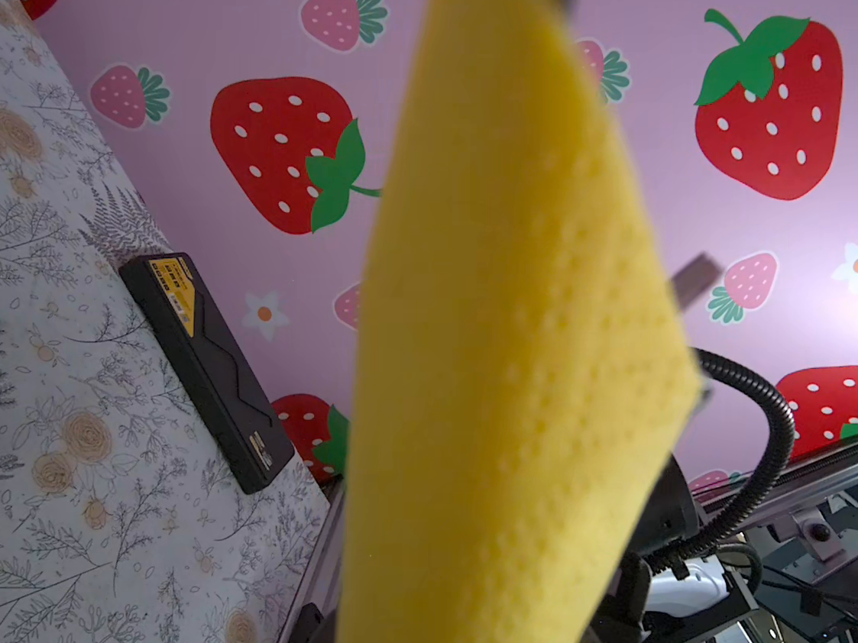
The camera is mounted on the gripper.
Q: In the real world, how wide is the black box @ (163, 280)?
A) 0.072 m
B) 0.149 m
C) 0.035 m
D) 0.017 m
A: A)
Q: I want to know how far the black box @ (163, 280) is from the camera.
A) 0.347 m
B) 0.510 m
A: B)
